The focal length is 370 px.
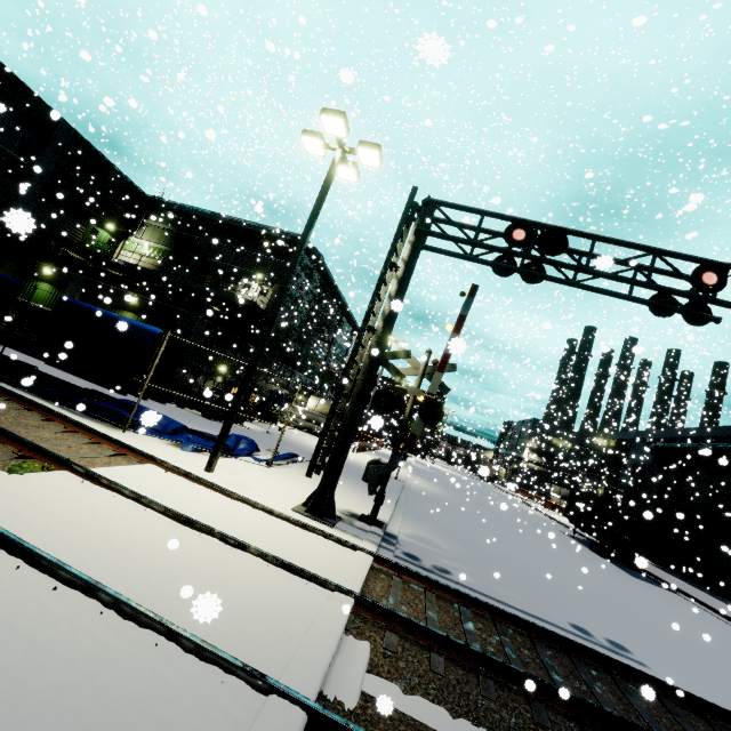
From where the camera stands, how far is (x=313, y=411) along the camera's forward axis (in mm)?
37406

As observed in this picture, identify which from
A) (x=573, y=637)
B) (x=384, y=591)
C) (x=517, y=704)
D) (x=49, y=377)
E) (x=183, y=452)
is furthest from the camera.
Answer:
(x=49, y=377)

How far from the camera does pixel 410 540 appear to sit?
10.8 metres

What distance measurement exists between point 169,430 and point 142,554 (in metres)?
8.27

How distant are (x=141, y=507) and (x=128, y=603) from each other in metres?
2.76

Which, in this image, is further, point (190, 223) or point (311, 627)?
point (190, 223)

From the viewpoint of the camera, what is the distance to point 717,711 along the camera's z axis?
6.14 meters

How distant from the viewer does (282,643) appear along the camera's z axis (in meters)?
3.91

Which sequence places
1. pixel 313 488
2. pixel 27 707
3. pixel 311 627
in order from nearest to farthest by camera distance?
pixel 27 707 < pixel 311 627 < pixel 313 488

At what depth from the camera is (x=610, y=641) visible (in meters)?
8.46

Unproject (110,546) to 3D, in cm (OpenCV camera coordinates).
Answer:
(-316, 224, 453)

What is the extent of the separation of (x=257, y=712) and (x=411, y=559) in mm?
6809

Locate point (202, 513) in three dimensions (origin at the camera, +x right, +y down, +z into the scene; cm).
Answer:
(-294, 267, 660)

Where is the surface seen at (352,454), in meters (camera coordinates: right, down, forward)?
(-1.00, 6.75, 27.89)

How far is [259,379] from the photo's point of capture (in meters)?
30.0

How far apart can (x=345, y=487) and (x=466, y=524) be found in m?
6.77

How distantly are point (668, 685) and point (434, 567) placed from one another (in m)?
4.55

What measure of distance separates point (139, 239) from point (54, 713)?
36.1 metres

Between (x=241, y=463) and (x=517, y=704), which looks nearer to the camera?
(x=517, y=704)

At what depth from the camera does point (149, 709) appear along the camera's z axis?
2.68 metres

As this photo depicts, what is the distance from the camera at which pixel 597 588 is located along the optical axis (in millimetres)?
13508

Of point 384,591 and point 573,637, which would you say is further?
point 573,637

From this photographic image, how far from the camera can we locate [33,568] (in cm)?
369
